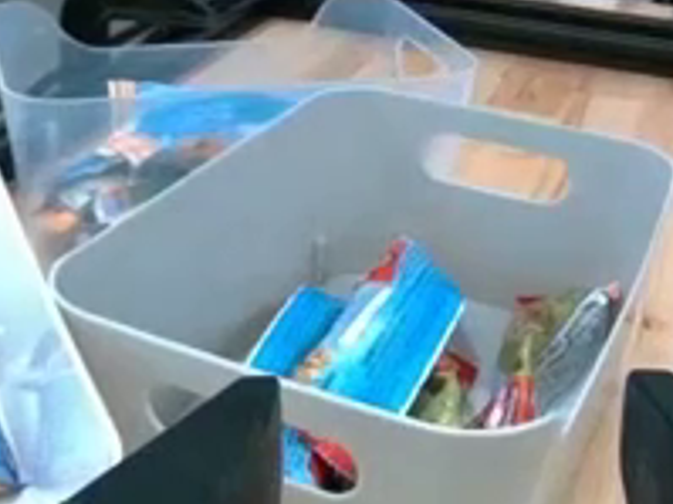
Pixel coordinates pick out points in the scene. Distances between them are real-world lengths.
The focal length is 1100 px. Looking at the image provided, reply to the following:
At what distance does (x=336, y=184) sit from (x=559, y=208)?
87 mm

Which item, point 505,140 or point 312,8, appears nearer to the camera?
point 505,140

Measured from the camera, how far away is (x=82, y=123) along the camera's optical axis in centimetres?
47.3

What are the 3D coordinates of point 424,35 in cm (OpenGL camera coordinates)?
(4.2, 10.2, -51.5)

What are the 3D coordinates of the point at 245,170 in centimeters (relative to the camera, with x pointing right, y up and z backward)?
(-3.2, 2.8, -38.1)

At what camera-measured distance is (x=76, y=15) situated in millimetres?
701

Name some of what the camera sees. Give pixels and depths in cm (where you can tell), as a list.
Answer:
- shiny wrapped granola bars (370, 336): 35.3 cm
- clear plastic bin (65, 76)
- pale grey rectangular plastic bin (522, 478): 25.0 cm

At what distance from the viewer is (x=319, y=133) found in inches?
16.50

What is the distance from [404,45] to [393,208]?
0.441 feet

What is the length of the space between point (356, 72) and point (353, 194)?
0.259 metres

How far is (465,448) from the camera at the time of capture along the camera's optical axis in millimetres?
239

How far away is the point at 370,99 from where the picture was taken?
42.7 centimetres

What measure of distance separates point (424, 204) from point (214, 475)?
359mm

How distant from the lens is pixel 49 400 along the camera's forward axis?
0.945 feet

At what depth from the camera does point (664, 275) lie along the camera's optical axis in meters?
0.479

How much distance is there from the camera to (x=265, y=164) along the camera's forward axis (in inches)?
15.41

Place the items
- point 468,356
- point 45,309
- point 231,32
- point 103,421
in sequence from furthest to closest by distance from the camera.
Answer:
point 231,32
point 468,356
point 45,309
point 103,421

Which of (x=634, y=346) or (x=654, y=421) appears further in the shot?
(x=634, y=346)
